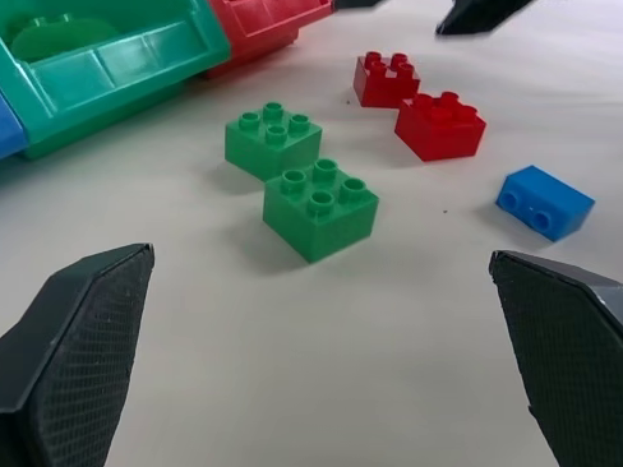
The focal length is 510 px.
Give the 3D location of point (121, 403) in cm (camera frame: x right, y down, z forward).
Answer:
(-3.3, 2.9, 8.5)

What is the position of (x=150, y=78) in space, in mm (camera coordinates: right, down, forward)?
(-76, -73, 231)

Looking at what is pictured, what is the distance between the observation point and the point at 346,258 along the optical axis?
19.7cm

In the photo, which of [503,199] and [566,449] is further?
[503,199]

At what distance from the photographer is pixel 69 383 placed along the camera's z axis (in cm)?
6.3

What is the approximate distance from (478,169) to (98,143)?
0.625 feet

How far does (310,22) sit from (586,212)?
0.212m

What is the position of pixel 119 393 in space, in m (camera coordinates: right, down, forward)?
(-0.032, 0.027, 0.082)

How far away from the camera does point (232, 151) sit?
237 millimetres

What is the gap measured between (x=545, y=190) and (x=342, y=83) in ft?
0.503

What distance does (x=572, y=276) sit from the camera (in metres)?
0.081

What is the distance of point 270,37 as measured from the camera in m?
0.302

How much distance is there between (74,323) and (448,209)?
0.190 metres

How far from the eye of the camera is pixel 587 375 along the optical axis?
73 mm

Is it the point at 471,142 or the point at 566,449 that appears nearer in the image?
the point at 566,449

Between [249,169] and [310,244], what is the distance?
64 mm

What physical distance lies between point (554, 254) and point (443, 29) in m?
0.115

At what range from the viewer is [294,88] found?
31.1 centimetres

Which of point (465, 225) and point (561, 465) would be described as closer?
point (561, 465)

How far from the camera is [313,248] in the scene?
188 millimetres

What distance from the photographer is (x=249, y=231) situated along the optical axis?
0.668 ft
